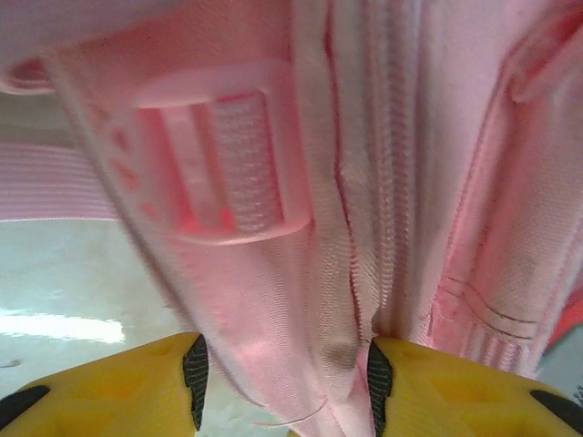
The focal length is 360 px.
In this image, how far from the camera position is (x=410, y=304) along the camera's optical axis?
0.299 ft

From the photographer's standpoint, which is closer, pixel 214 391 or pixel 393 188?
pixel 393 188

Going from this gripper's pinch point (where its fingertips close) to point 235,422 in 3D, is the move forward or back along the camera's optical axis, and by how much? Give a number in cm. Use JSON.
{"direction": "forward", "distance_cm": 15.6}

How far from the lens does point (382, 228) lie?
0.082 metres

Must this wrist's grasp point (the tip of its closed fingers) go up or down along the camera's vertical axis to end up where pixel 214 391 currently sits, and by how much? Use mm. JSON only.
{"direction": "down", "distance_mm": 73}

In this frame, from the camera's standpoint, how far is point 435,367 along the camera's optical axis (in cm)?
7.2

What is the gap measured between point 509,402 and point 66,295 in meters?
0.149

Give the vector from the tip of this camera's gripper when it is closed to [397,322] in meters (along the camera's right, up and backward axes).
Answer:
(0.027, 0.007, -0.001)

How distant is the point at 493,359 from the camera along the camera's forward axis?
0.109 meters

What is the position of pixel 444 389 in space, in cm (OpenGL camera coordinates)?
(3.1, -3.4, -7.0)

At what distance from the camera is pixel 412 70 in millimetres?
67

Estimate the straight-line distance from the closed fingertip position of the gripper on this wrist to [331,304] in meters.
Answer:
0.015

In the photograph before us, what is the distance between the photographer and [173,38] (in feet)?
0.250

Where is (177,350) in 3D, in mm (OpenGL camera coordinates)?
(-24, -29, -78)

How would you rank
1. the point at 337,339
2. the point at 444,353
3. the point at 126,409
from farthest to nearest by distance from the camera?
the point at 337,339 → the point at 444,353 → the point at 126,409

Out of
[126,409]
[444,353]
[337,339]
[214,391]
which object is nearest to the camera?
[126,409]

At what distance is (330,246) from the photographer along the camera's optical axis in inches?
3.49

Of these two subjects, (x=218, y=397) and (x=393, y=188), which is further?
(x=218, y=397)

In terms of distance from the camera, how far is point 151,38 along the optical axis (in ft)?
0.252

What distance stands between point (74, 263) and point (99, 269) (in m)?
0.010

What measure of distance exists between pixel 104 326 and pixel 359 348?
11.5 centimetres

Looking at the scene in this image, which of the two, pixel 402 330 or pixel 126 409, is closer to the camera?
pixel 126 409

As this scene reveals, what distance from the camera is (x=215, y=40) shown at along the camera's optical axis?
0.247ft

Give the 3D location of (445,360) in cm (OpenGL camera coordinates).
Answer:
(3.3, -3.0, -7.4)

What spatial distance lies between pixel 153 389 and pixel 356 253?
0.171ft

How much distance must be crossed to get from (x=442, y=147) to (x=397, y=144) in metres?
0.011
